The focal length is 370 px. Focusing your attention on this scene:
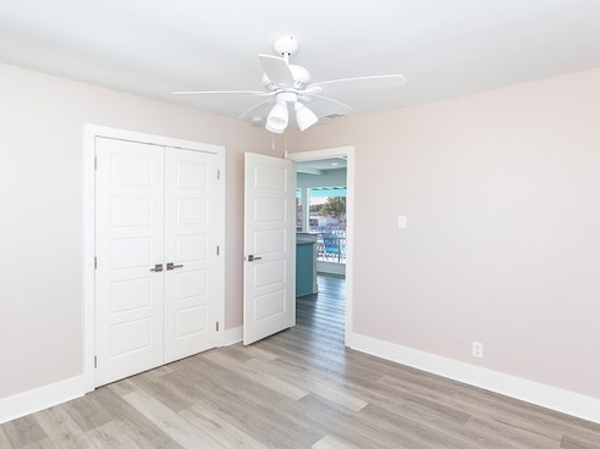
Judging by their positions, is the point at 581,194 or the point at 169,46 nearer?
the point at 169,46

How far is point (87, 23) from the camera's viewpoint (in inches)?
74.6

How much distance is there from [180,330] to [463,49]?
10.4ft

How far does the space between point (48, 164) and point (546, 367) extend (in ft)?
13.0

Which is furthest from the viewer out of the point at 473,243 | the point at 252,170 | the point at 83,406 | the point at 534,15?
the point at 252,170

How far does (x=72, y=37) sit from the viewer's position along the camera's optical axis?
2030mm

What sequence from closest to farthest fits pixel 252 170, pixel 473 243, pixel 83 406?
pixel 83 406
pixel 473 243
pixel 252 170

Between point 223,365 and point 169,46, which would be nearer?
point 169,46

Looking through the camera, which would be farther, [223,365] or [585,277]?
[223,365]

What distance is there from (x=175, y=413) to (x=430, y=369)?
224 cm

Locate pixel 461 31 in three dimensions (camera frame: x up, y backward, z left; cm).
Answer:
(105, -210, -86)

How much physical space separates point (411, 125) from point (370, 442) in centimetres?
266

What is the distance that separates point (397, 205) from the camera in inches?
145

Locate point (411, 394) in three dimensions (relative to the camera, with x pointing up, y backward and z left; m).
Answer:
(-1.34, -2.99, -0.86)

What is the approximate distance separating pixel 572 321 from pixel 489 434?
3.42 feet

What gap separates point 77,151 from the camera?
2.72m

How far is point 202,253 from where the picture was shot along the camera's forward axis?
364 cm

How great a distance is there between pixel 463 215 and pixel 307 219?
6.35 m

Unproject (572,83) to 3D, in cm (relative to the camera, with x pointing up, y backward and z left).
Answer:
(99, -279, -190)

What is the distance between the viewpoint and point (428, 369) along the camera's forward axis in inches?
136

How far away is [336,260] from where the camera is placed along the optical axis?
9.18 m

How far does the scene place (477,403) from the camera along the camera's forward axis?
9.50 feet

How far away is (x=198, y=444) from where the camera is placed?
2221 mm
